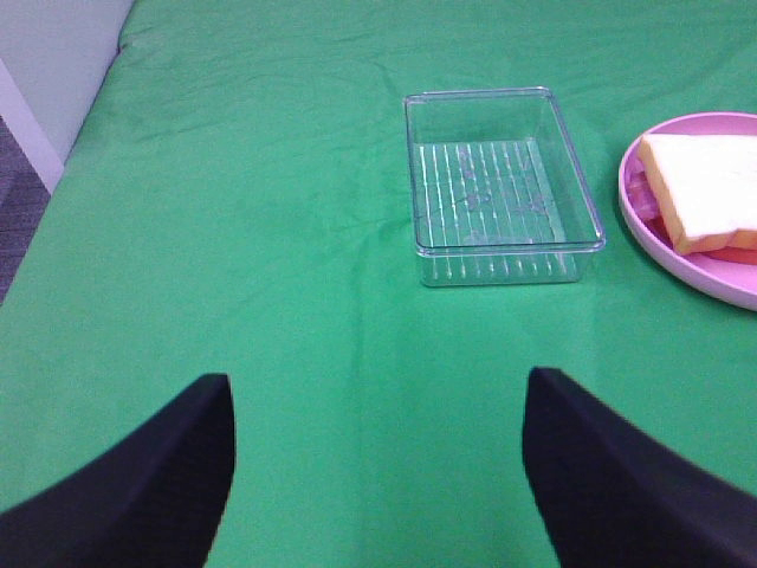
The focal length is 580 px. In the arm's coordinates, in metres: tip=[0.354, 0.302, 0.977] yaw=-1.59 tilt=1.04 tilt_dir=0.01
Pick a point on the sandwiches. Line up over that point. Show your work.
Sandwiches: at (710, 184)
Spot straight below the gripper: below the image
Error right in the image ≈ 0.244 m
Error up in the image ≈ 0.265 m
Image right, in the arm's axes = (cos(yaw), sin(yaw)) = (cos(-1.59), sin(-1.59)) = (-0.019, -1.000)
Image up, in the arm's axes = (-sin(yaw), cos(yaw)) = (1.000, -0.019)
Move = error right · image right + error up · image up = 0.244 · (-0.019, -1.000) + 0.265 · (1.000, -0.019) = (0.260, -0.249) m
Goal = tip + move = (0.354, 0.302) + (0.260, -0.249) = (0.614, 0.053) m
Length of the move = √(0.260² + (-0.249)²) = 0.360 m
Already lined up (within 0.02 m)? 0.360 ≥ 0.02, so no
